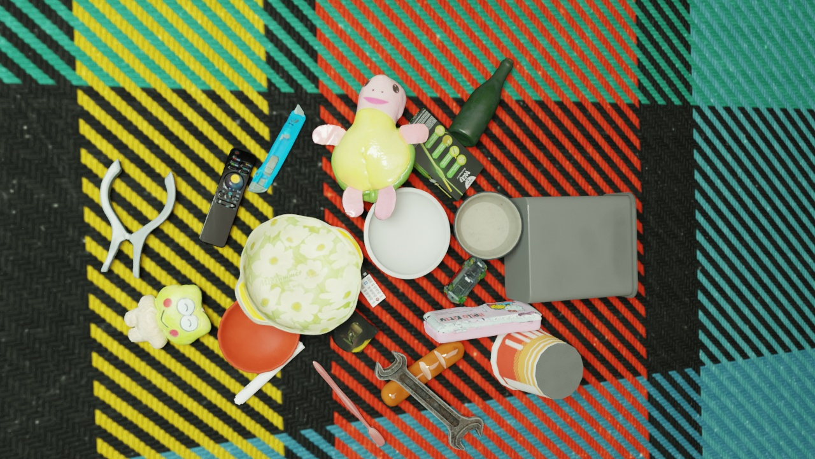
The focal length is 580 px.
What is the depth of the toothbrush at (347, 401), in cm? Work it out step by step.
Opposite edges: (313, 361), (383, 445)
Physical size across the view: about 18.0 cm
Size in pixels = sqrt((383 - 313)^2 + (445 - 361)^2) = 109 px
Depth = focal length * physical size / size in pixels = 580 * 18.0 / 109 = 95.8 cm
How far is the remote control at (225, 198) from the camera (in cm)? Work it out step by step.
Opposite edges: (245, 150), (211, 245)
Physical size across the view: about 15.2 cm
Size in pixels = sqrt((245 - 211)^2 + (245 - 150)^2) = 101 px
Depth = focal length * physical size / size in pixels = 580 * 15.2 / 101 = 87.3 cm
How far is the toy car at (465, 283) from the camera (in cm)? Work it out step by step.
Opposite edges: (482, 259), (449, 300)
Physical size across the view: about 9.1 cm
Size in pixels = sqrt((482 - 449)^2 + (300 - 259)^2) = 53 px
Depth = focal length * physical size / size in pixels = 580 * 9.1 / 53 = 99.6 cm
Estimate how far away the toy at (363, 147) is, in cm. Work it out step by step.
Opposite edges: (342, 206), (427, 129)
Physical size across the view: about 18.3 cm
Size in pixels = sqrt((427 - 342)^2 + (206 - 129)^2) = 115 px
Depth = focal length * physical size / size in pixels = 580 * 18.3 / 115 = 92.3 cm
